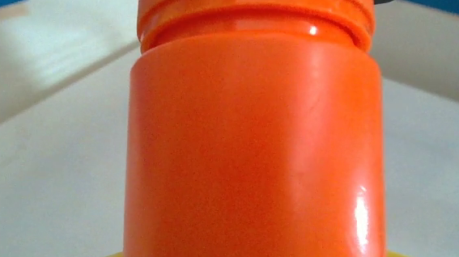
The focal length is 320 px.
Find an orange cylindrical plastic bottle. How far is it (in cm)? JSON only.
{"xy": [255, 235], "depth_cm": 5.2}
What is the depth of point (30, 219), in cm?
32.4
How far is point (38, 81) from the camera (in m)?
0.463
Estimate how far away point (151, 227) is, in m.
0.057
